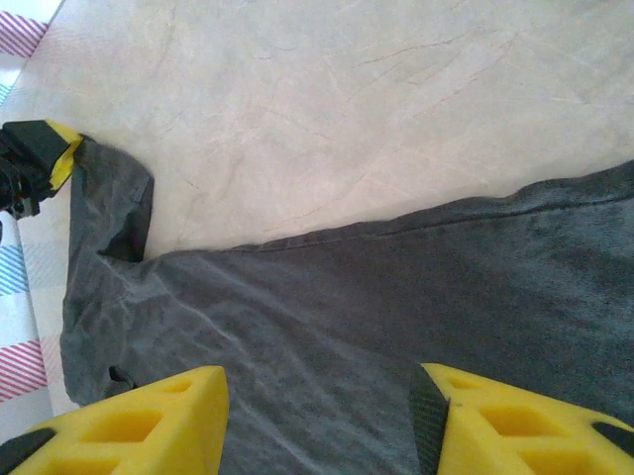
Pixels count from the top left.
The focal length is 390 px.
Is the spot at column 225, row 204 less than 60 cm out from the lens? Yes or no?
yes

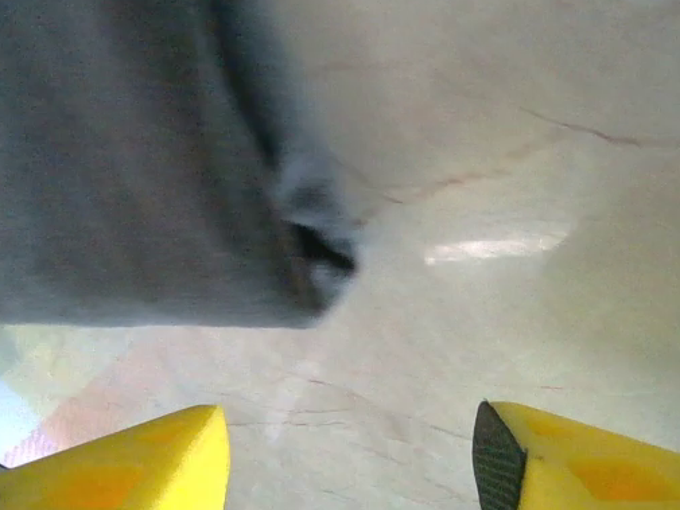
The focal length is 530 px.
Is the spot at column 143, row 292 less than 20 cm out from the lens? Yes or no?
yes

